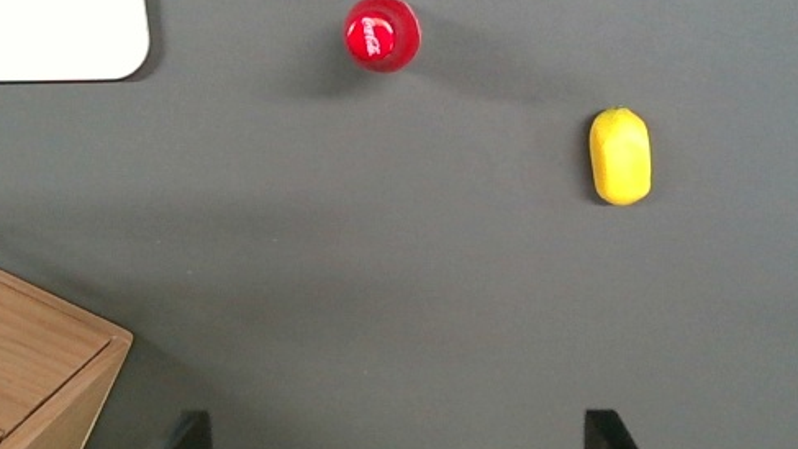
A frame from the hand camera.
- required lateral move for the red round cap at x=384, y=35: left
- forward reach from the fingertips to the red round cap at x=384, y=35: 20.7 cm
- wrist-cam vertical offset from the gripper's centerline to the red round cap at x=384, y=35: 12.1 cm up
